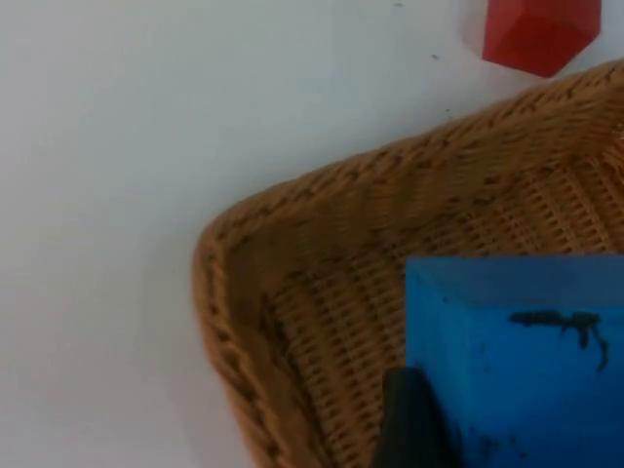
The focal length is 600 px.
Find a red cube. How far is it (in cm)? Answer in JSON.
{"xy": [533, 36], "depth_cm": 34.9}
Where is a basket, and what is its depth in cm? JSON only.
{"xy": [297, 268], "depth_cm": 30.3}
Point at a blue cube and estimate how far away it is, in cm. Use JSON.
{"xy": [514, 340], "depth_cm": 8.0}
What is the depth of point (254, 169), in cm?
32.9
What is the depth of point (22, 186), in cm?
30.3
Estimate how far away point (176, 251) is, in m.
0.308
